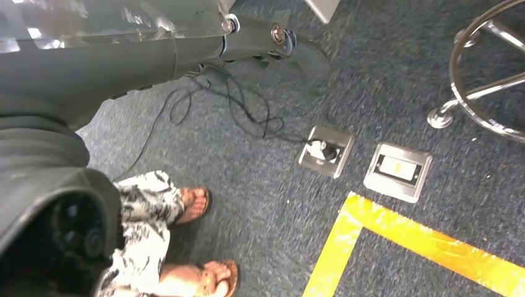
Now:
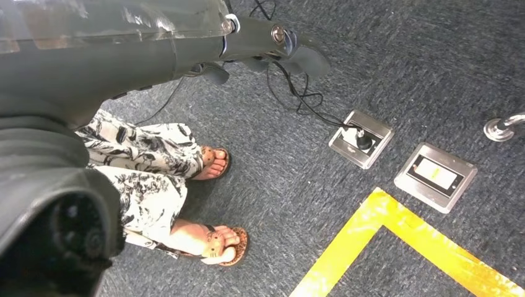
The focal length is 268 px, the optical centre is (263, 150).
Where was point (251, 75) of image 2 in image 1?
[216, 112]
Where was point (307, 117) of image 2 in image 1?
[274, 141]
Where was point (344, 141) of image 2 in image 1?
[312, 156]
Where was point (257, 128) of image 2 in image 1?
[231, 160]
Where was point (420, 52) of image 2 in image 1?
[360, 64]
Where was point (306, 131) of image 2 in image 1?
[276, 154]
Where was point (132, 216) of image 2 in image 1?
[116, 271]
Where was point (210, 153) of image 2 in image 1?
[189, 194]
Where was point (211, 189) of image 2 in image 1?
[197, 229]
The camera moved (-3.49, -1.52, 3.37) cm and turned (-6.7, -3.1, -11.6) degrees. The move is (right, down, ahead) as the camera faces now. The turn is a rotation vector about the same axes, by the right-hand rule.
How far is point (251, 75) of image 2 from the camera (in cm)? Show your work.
Same point in image 1: (216, 112)
Lens distortion: small
Corrected for the turn = (216, 112) rotated by (6.7, 3.1, 11.6) degrees = (242, 72)
Disparity in x = 242 - 251 = -9 px, too small to triangulate
Depth ≈ 92.7 cm
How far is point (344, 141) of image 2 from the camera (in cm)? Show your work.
Same point in image 1: (312, 156)
Lens distortion: small
Corrected for the turn = (312, 156) rotated by (6.7, 3.1, 11.6) degrees = (328, 136)
Disparity in x = 328 - 344 = -16 px
Pixels from centre = 328 - 263 = 65 px
Depth = (focal length · move right - pixels from centre · move ahead) / disparity = (268 · (-3.49) - 65 · 3.37) / (-16) = (-935.32 - 219.05) / (-16) = -1154.37 / (-16) = 72.1 cm
